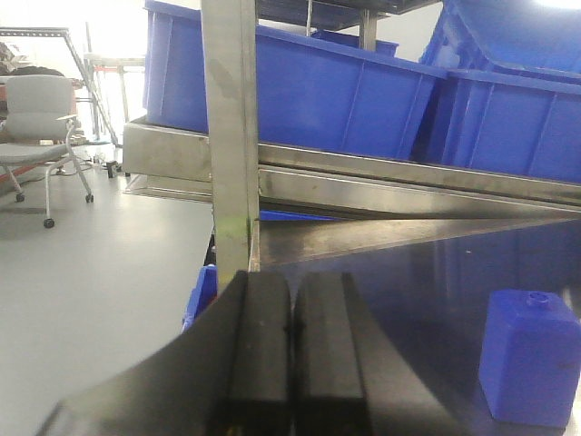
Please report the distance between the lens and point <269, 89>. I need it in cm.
68.4cm

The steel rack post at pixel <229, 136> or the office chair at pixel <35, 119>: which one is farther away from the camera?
the office chair

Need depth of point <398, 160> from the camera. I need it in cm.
68.6cm

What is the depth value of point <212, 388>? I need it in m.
0.069m

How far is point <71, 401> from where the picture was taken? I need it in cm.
6.2cm

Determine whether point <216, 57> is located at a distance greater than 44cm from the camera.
yep

